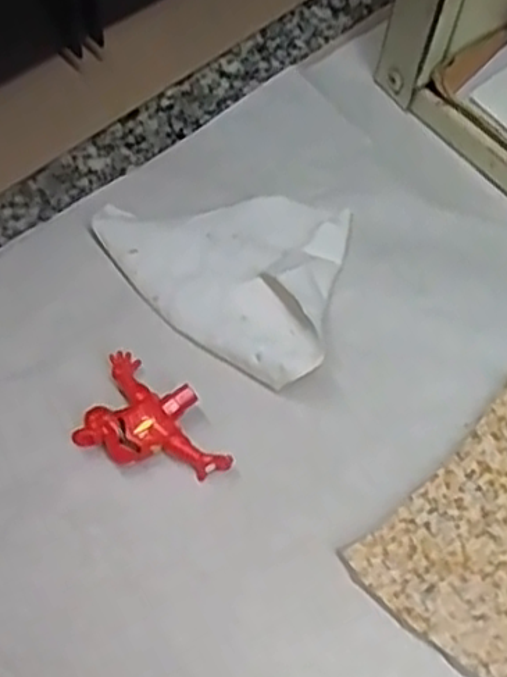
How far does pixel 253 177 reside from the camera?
0.32 metres

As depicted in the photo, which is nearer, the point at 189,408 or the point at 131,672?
the point at 131,672

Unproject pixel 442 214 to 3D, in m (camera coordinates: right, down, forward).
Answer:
(0.068, -0.044, 0.321)

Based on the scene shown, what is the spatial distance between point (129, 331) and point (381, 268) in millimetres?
91

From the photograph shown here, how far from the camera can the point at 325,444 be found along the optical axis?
0.28 meters

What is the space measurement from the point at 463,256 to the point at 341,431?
0.265 ft

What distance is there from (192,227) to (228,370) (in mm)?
54

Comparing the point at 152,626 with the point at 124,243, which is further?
the point at 124,243

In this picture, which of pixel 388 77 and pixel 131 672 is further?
pixel 388 77

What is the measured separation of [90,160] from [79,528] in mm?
134

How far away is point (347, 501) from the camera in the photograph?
273 millimetres

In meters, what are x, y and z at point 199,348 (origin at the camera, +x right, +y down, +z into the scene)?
(-0.018, 0.003, 0.292)

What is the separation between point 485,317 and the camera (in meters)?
0.30

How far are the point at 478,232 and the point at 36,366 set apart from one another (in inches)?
6.35

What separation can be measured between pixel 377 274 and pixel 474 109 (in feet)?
0.24

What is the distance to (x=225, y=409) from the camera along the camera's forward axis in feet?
0.93

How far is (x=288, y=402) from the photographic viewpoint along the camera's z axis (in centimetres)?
28.7

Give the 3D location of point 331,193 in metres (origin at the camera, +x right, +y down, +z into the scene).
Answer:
(0.028, -0.052, 0.318)

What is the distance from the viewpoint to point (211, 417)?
28.3 cm

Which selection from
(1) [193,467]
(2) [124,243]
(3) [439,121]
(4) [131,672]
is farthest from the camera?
(3) [439,121]

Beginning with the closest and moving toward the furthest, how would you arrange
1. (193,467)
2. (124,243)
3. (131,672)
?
(131,672), (193,467), (124,243)

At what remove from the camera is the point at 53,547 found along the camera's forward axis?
0.860 feet

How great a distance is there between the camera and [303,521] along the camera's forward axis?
0.27 meters
